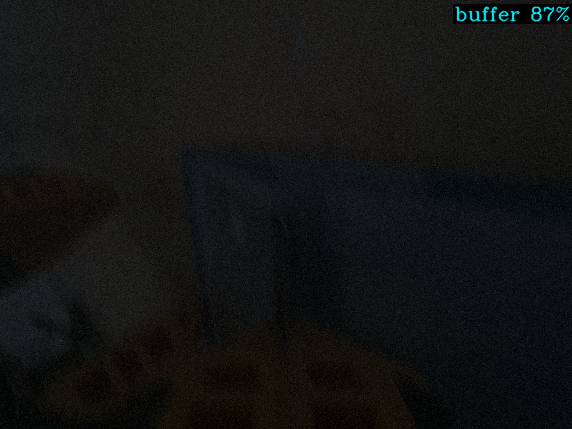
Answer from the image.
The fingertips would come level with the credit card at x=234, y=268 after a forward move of 4 centimetres.
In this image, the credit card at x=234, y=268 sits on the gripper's left.
